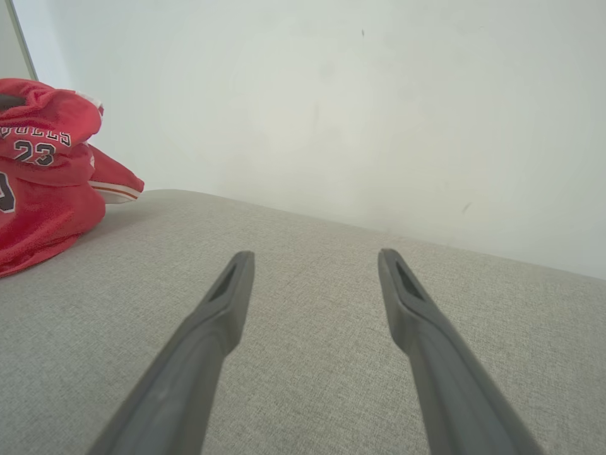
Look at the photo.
1. What's the z-distance of the point at (254, 72) from the camera? [m]
0.613 metres
2. What's the z-distance of the point at (177, 233) from the camera? [m]
0.404 metres
3. What's the z-distance of the point at (546, 20) from the camera? [m]
0.347 metres
4. What's the z-distance of the point at (398, 120) from the camera? [m]
0.486 metres
5. What's the z-distance of the point at (309, 438) from the camera? [m]
0.156 metres
6. What's the z-distance of the point at (473, 376) from the camera? [m]
0.060 metres
